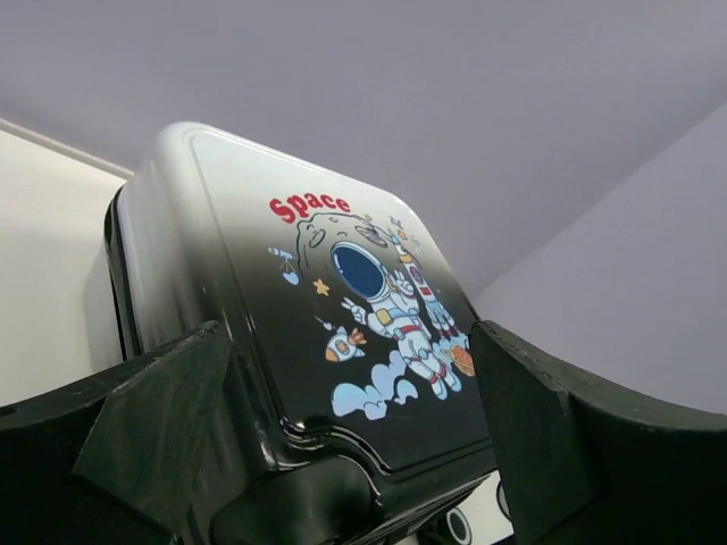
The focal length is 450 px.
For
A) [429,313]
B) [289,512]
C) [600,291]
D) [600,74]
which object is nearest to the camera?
[289,512]

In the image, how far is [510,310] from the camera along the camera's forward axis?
3.453ft

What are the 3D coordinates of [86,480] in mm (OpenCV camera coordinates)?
(-48, 34, 75)

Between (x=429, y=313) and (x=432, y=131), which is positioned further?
(x=432, y=131)

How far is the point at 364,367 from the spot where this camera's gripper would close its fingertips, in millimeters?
201

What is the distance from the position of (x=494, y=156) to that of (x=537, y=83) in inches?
5.53

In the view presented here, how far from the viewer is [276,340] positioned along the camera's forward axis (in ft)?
1.00

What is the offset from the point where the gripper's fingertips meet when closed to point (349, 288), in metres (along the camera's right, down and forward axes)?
(-0.010, -0.007, 0.243)

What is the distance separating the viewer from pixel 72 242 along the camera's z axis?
1.677 feet

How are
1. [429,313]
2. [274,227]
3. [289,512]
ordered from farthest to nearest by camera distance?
[429,313]
[274,227]
[289,512]

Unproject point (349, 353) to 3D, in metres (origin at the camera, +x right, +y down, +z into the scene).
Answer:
(-0.013, 0.057, 0.342)

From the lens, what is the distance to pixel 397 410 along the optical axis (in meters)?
0.34

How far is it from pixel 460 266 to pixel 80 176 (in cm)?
75.7

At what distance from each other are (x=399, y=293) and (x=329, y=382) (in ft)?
0.51

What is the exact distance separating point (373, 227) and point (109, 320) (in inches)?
12.05

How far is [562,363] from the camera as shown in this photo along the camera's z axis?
102 mm

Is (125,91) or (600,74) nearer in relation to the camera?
(125,91)

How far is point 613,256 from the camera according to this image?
35.62 inches

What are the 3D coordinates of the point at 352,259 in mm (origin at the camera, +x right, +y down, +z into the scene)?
(-13, -19, 425)

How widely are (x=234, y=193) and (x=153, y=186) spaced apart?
0.07m

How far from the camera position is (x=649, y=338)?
81.3 centimetres

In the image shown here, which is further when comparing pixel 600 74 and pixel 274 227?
pixel 600 74

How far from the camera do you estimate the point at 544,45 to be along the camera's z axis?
66.3cm

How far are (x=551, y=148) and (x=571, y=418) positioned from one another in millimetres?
843

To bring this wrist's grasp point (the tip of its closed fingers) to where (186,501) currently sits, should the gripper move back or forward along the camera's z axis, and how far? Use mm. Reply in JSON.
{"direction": "back", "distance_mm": 33}

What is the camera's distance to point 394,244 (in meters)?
0.50

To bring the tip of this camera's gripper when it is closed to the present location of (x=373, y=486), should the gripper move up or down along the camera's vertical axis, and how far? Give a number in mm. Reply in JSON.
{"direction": "down", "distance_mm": 115}
